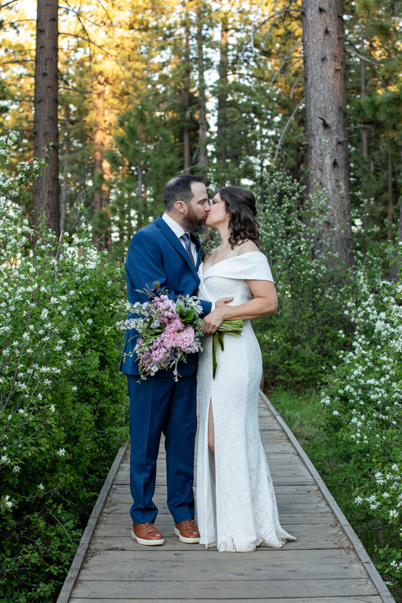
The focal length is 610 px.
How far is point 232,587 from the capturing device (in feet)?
10.5

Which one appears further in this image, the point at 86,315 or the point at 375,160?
the point at 375,160

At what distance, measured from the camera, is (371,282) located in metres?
8.84

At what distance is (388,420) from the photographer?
15.0 ft

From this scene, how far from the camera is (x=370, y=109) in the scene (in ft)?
32.6

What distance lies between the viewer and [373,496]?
152 inches

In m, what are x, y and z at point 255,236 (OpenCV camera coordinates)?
(0.35, -0.42, 3.95)

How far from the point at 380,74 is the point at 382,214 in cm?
961

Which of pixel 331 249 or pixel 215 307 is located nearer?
pixel 215 307

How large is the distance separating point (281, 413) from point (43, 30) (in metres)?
7.52

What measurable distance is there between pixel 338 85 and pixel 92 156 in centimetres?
1741

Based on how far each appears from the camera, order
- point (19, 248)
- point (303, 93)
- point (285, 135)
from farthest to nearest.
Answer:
point (303, 93)
point (285, 135)
point (19, 248)

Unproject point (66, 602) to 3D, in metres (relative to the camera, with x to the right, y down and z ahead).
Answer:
(-0.67, 1.51, 3.06)

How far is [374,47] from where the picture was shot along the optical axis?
18.9 m

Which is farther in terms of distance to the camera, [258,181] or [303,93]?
[303,93]

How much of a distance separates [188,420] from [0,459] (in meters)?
1.17

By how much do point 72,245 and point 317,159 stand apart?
5146 millimetres

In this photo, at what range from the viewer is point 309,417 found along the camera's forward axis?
7.53 meters

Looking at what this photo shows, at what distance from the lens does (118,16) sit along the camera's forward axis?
1977 centimetres

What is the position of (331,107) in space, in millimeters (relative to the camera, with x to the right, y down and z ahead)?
(2023, -3003, 9414)

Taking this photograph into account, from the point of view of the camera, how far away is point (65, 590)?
3150mm

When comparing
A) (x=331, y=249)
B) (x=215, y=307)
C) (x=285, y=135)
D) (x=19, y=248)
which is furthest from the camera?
(x=285, y=135)

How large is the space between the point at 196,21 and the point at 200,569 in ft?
66.9
